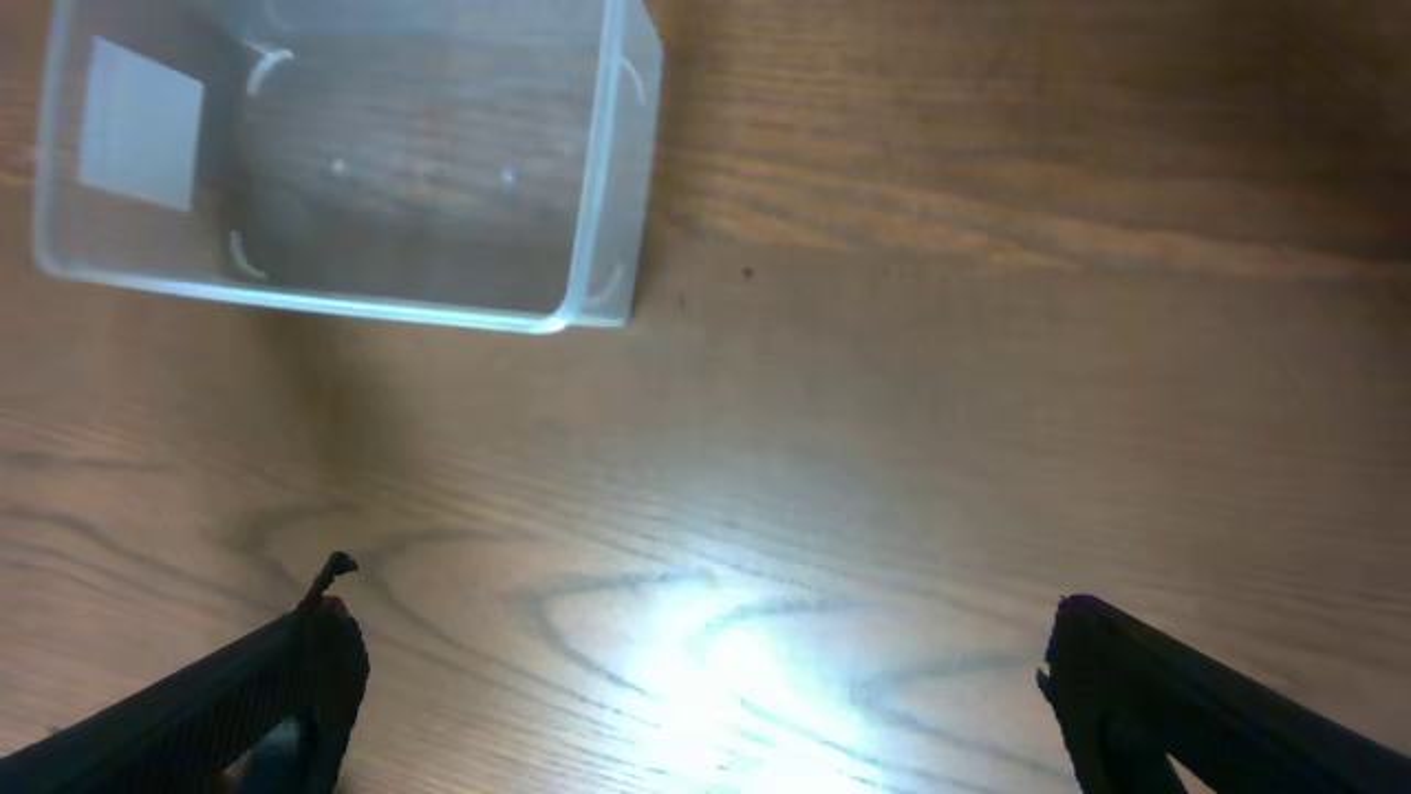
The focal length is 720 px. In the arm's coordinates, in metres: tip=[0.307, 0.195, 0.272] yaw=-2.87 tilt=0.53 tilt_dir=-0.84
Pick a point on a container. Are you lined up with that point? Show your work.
Container: pixel (364, 157)
Where the gripper would land: (837, 483)
Error right in the picture ~ -0.286 m
Error up in the picture ~ 0.194 m
Picture right, in the arm's axes = (cos(yaw), sin(yaw)) = (cos(-2.87), sin(-2.87)) = (-0.963, -0.268)
Picture up, in the arm's axes = (-sin(yaw), cos(yaw)) = (0.268, -0.963)
Move = error right * picture right + error up * picture up = -0.286 * (-0.963, -0.268) + 0.194 * (0.268, -0.963) = (0.327, -0.110) m
Target = tip + move = (0.307, 0.195) + (0.327, -0.110) = (0.634, 0.085) m
Distance to move = sqrt(0.327**2 + (-0.110)**2) = 0.345 m
Lined up (within 0.02 m)? 0.345 >= 0.02, so no
